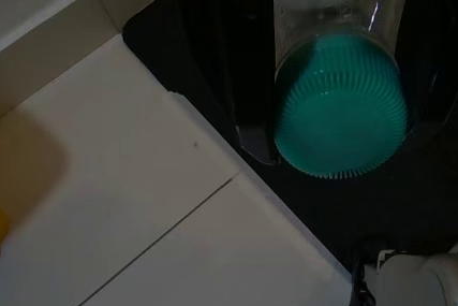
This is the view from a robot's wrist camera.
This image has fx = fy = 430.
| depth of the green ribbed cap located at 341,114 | 3.2in |
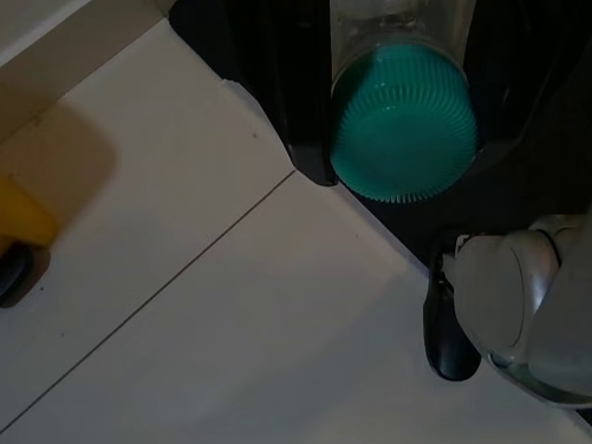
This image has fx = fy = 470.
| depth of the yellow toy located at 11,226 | 21.3in |
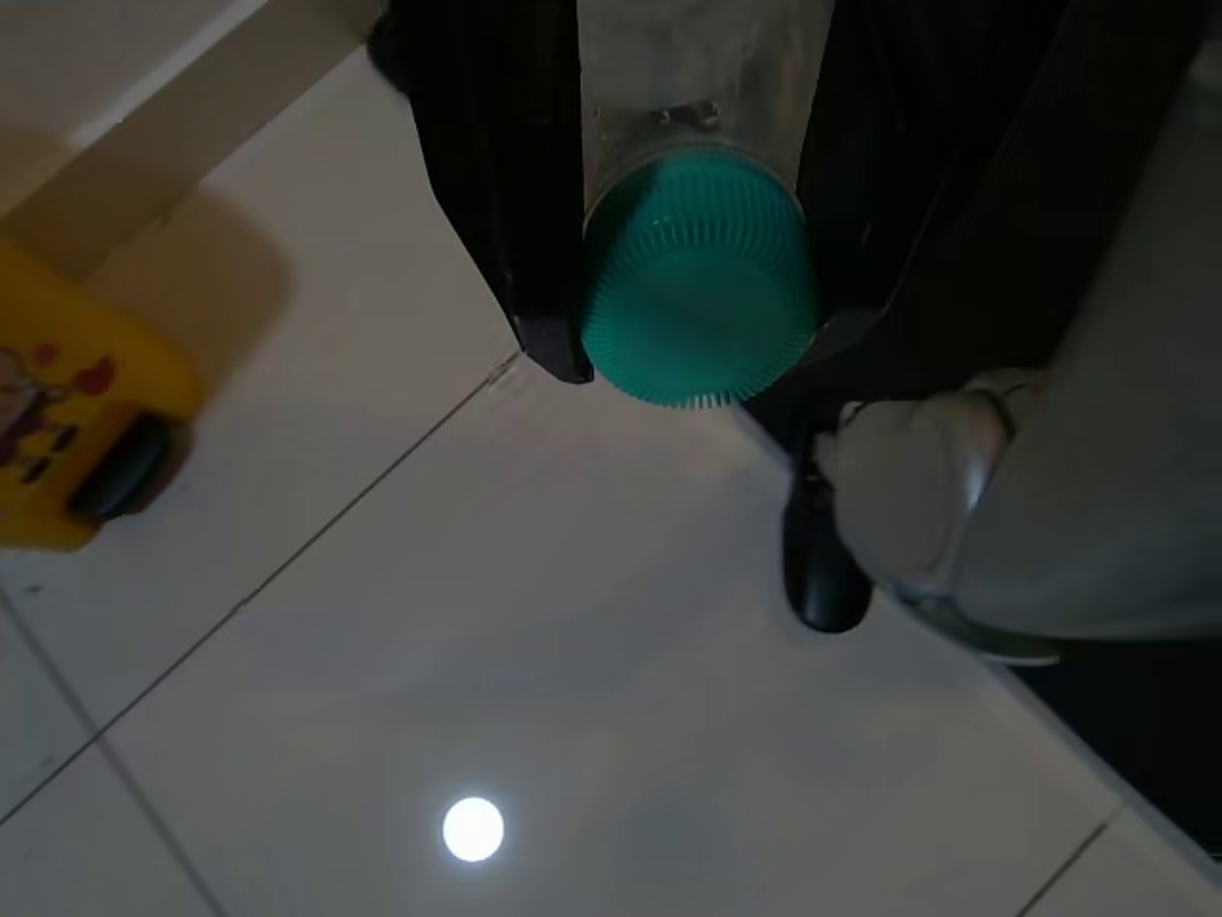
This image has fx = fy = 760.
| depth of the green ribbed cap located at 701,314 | 3.2in |
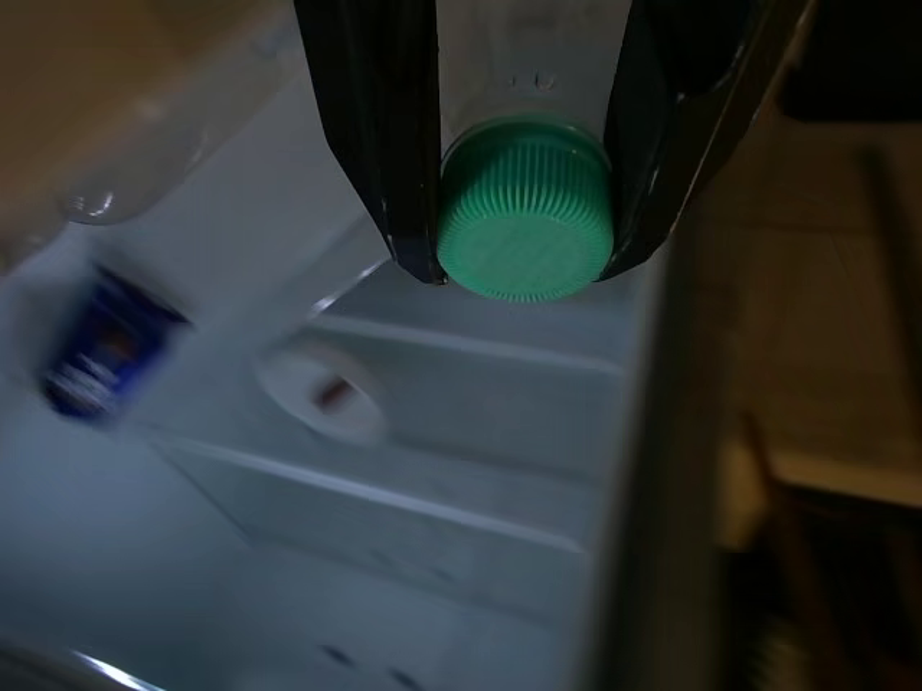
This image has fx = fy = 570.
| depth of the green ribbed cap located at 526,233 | 3.4in |
